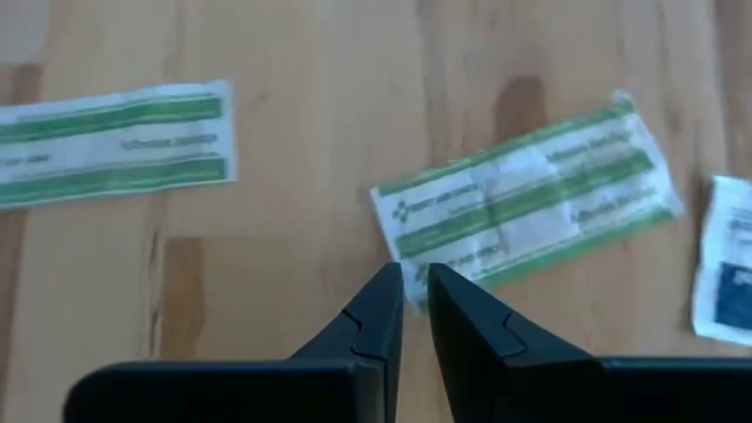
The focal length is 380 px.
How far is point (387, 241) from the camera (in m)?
0.120
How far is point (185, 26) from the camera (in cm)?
13.0
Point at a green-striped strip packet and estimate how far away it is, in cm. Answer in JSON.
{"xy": [530, 201], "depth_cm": 12.1}
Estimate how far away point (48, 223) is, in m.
0.123
